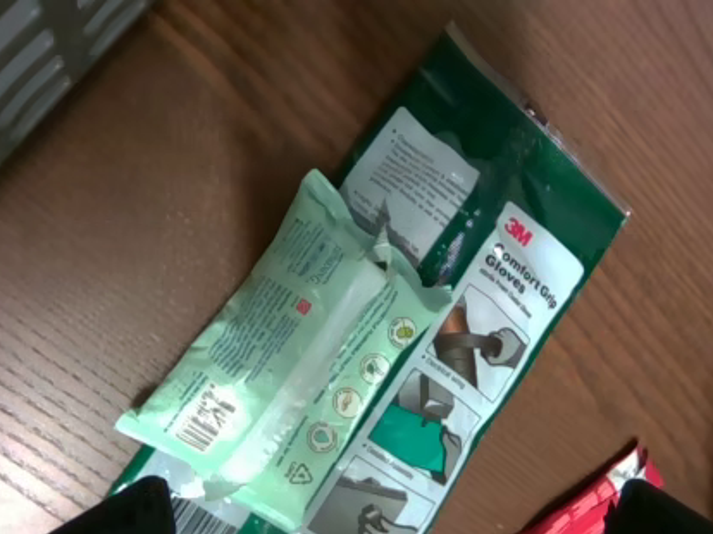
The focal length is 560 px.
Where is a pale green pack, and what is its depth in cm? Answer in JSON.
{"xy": [255, 405], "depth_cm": 21.8}
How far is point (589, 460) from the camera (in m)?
0.32
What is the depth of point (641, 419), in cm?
32.6
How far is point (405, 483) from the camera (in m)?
0.26
